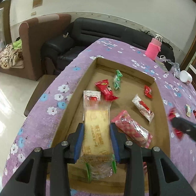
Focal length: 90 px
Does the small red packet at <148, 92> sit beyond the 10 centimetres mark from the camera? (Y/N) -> Y
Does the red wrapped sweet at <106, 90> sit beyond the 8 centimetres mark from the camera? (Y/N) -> Y
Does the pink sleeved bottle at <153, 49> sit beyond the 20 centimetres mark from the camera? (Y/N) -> Y
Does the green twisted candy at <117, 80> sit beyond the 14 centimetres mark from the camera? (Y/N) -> Y
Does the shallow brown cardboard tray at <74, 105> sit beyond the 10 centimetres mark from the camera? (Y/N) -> Y
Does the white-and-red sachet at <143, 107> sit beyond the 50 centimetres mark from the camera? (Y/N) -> N
